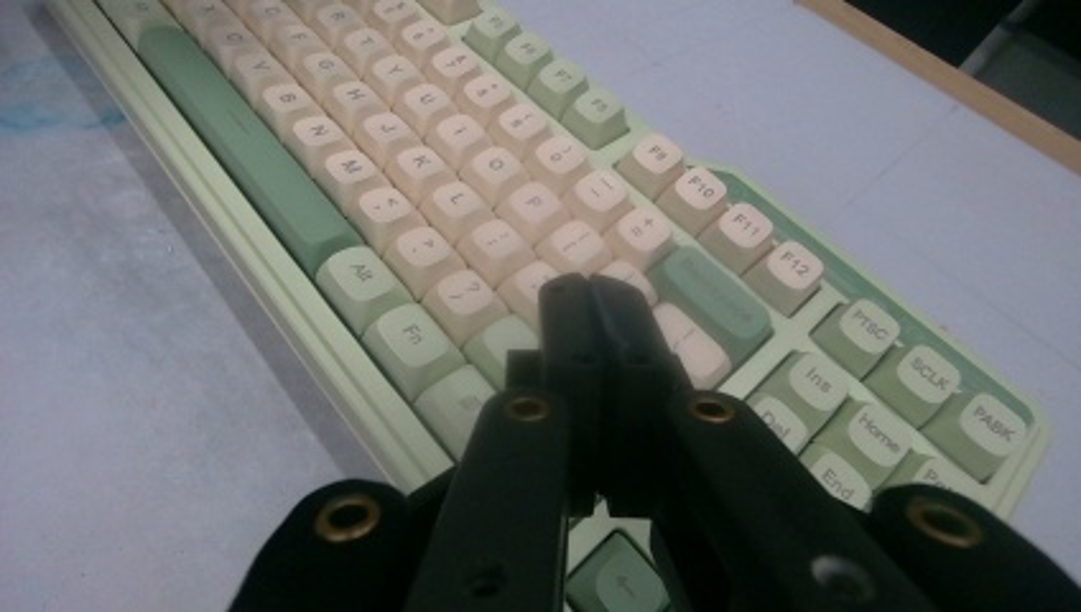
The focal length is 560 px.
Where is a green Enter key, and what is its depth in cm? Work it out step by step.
Pixel: (710, 302)
Edge pixels: (666, 257), (757, 345)
Span in the image = √((757 - 666)² + (345 - 257)²) = 127 px
True span ≈ 3.6 cm
Distance = focal length × true span / span in the image = 560 × 3.6 / 127 = 15.9 cm
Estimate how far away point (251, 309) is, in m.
0.167
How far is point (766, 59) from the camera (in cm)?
31.4
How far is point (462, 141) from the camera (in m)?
0.181
